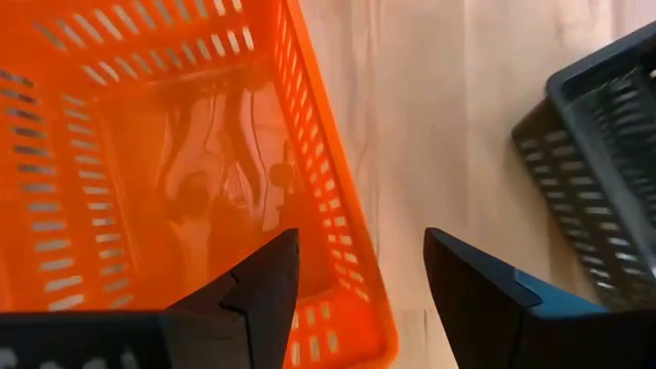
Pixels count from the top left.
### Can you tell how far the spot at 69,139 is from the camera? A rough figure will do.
6 inches

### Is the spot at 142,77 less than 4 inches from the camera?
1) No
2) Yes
1

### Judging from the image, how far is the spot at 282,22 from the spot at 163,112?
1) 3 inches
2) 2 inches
1

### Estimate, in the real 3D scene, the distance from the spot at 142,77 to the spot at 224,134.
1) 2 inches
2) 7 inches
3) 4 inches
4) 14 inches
1

